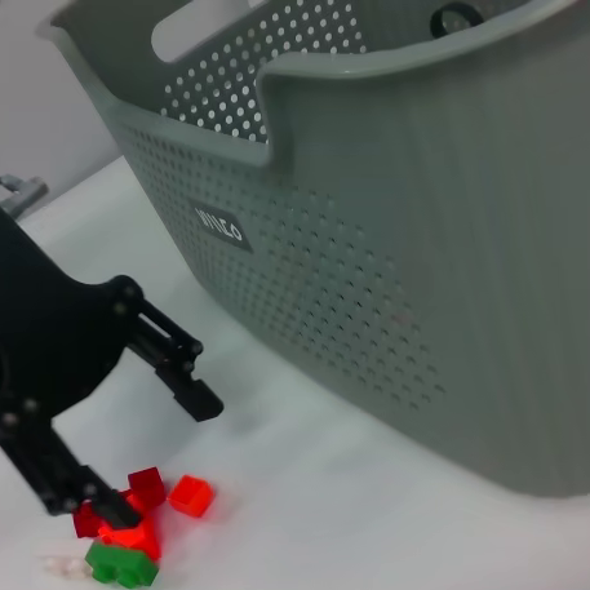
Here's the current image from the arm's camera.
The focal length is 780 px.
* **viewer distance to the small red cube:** 37 centimetres
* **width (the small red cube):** 2 centimetres
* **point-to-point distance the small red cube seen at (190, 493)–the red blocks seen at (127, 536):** 4 centimetres
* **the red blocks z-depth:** 37 centimetres
